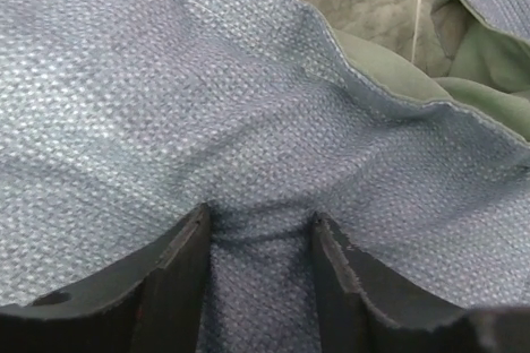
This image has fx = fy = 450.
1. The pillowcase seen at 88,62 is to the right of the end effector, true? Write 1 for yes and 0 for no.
0
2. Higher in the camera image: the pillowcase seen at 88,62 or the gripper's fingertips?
the pillowcase seen at 88,62
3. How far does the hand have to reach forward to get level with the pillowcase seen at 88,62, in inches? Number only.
1.3
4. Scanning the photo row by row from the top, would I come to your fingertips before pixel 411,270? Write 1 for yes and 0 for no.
1
